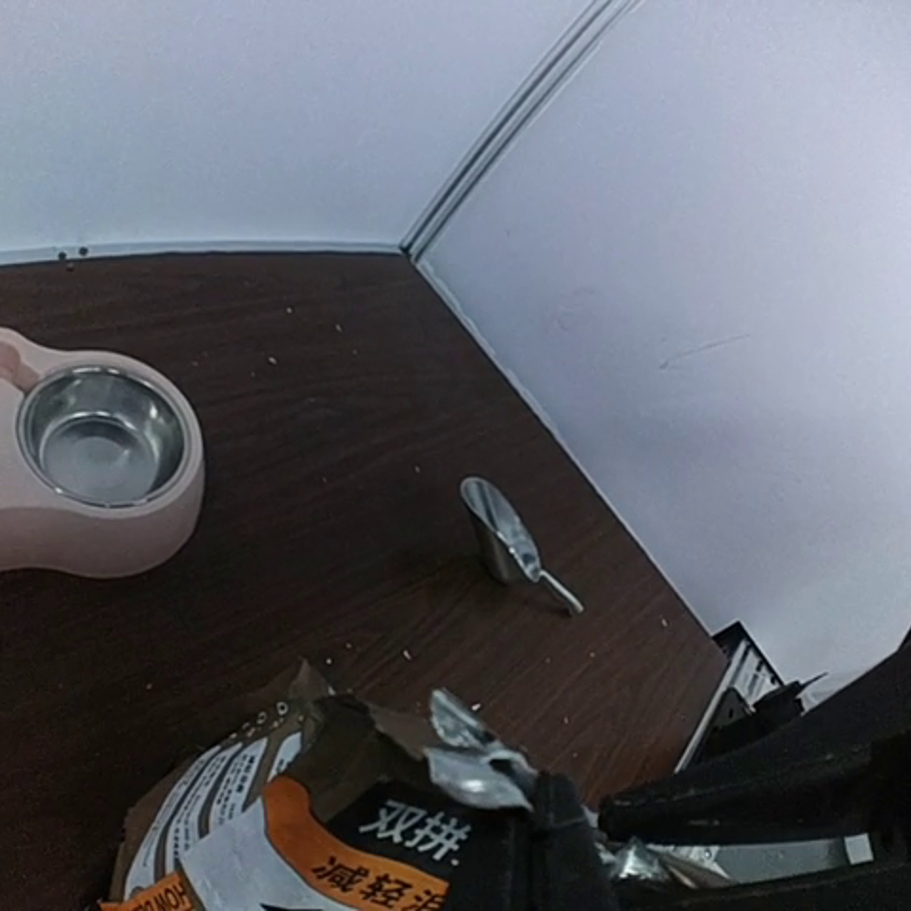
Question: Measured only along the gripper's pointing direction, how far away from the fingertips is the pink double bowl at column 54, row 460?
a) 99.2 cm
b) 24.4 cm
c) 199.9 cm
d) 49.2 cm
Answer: b

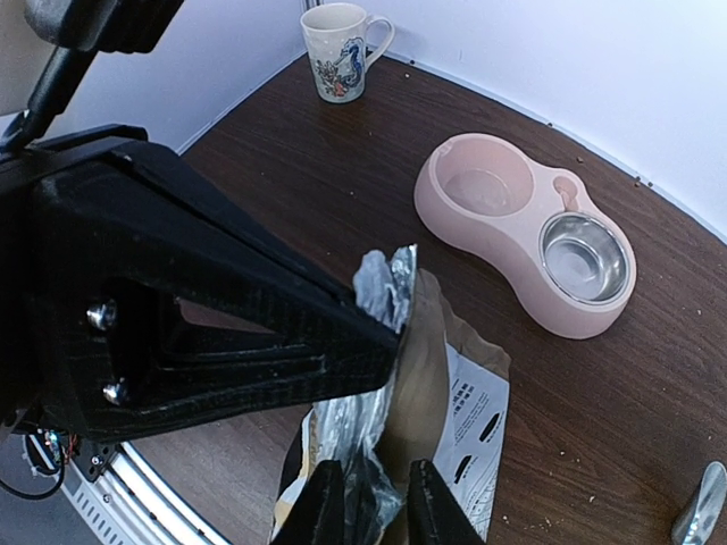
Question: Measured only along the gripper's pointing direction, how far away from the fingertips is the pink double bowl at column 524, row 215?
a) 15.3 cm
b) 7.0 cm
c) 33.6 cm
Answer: c

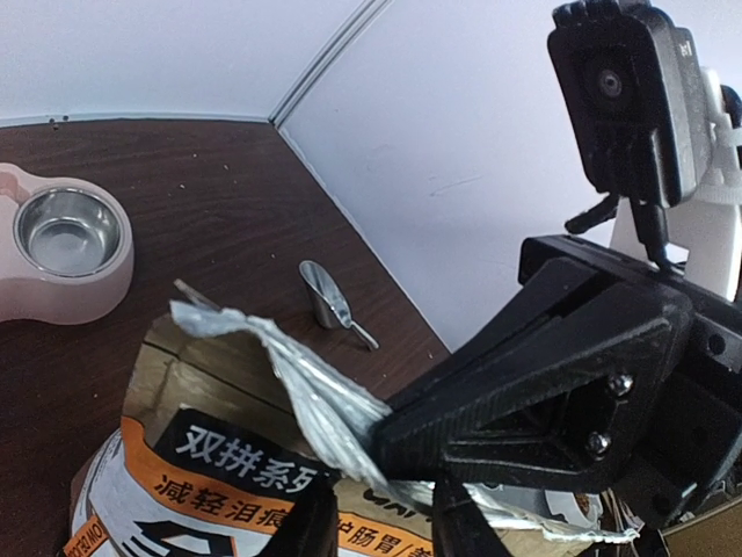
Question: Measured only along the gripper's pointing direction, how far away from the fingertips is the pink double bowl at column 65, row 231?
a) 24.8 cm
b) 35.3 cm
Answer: a

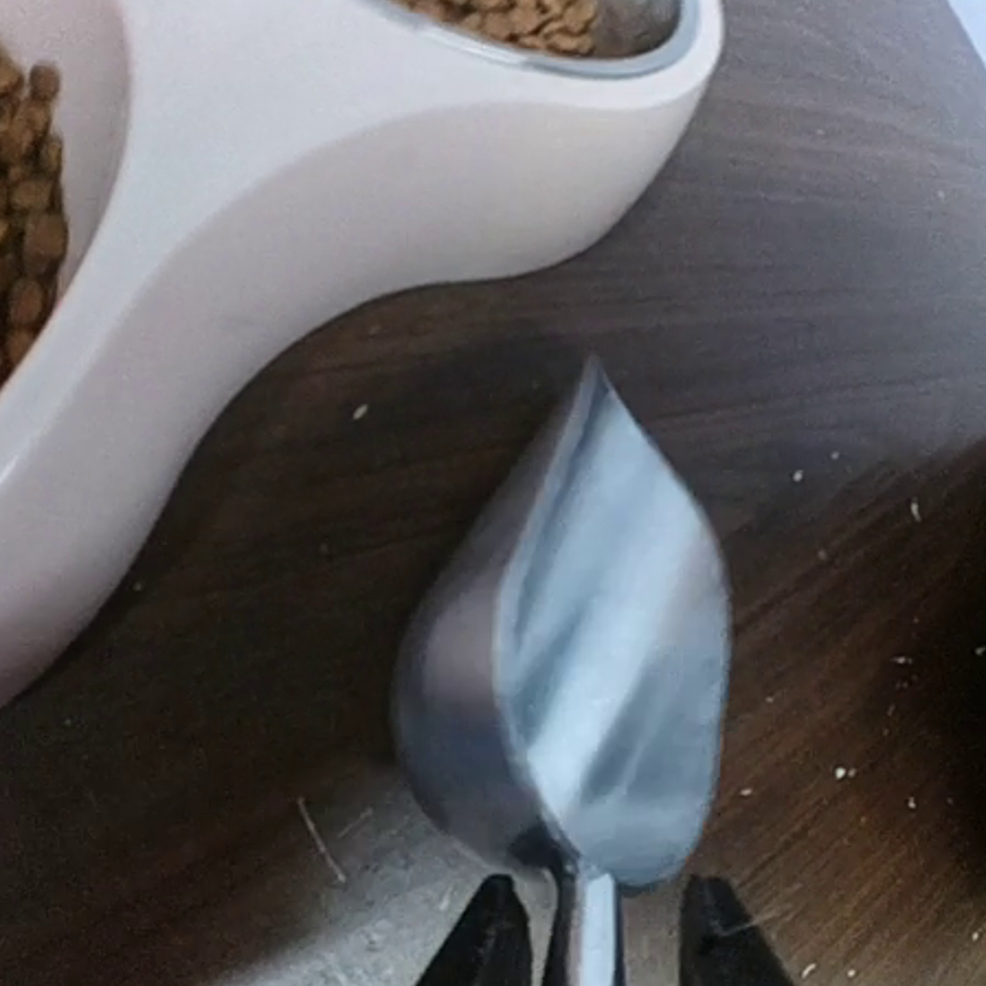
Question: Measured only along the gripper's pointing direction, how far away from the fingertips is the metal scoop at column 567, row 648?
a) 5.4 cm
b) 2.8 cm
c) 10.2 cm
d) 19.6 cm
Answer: b

